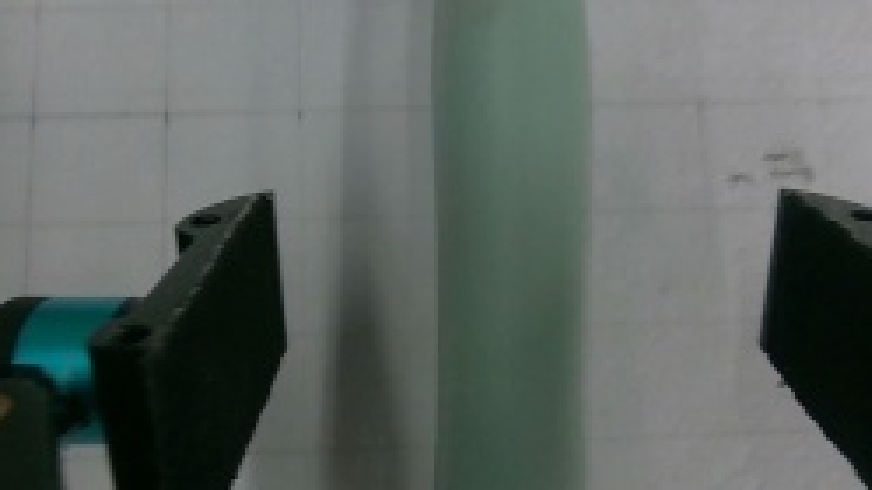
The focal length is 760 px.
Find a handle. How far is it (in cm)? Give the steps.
Pixel: (509, 197)
Edges: (439, 213), (586, 213)
Apparent size = 586 - 439 = 147 px
Real size ≈ 2.3 cm
Depth = focal length * real size / apparent size = 760 * 2.3 / 147 = 11.9 cm
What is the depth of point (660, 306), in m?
0.134
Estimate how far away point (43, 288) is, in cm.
13.1
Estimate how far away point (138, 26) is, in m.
0.137
